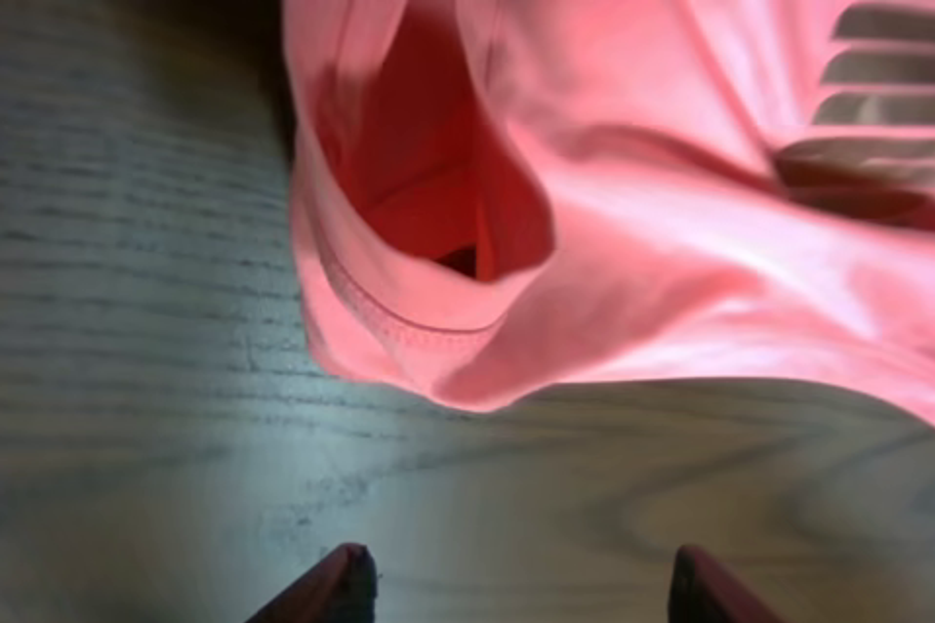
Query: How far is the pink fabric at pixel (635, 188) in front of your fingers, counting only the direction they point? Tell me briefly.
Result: 8.8 cm.
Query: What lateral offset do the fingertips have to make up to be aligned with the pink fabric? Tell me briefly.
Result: Estimate: 3.1 cm to the right.
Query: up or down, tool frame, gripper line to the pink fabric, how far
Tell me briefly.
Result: Should be 4.0 cm up.
